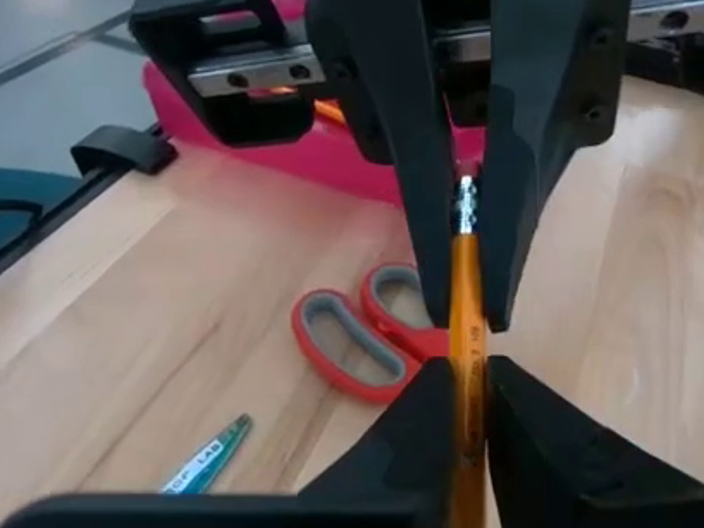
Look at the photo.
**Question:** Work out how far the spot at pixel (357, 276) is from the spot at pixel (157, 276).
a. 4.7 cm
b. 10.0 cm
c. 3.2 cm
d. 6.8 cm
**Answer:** b

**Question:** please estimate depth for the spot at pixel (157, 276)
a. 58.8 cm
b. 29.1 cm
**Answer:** b

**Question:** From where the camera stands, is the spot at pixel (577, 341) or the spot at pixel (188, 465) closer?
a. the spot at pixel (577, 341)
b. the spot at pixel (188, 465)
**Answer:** b

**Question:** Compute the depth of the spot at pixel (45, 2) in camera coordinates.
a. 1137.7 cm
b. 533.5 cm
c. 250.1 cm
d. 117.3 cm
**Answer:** c

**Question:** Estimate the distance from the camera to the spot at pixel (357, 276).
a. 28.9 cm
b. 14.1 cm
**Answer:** a

